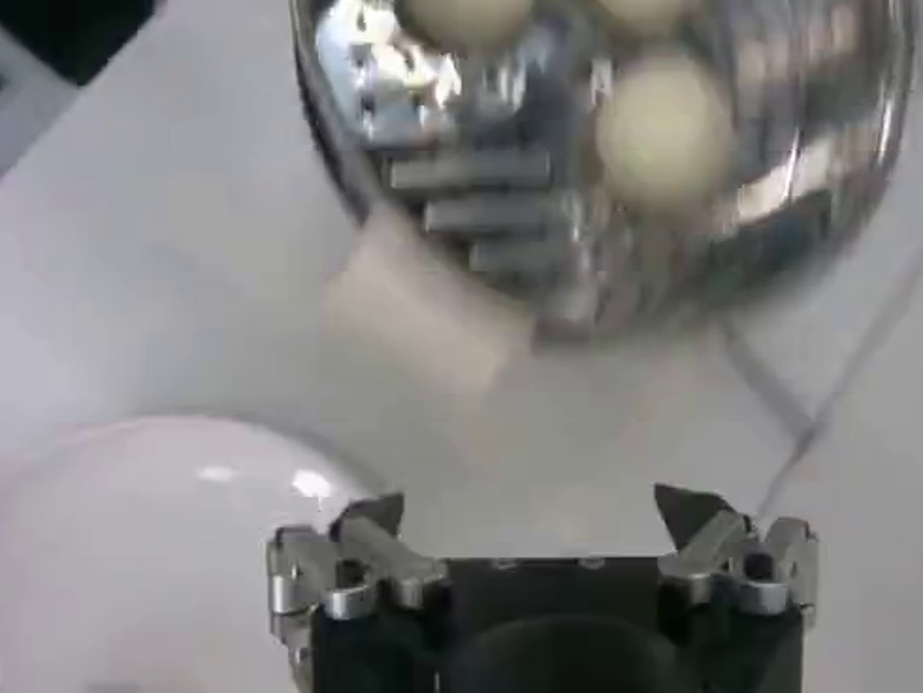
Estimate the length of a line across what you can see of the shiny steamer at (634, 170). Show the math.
Physical size ≈ 26.0 cm
Endpoints: (332, 170), (890, 170)
Apparent size = 890 - 332 = 558 px
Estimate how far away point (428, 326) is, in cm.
26.2
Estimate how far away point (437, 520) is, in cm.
45.5
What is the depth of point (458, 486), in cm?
45.9
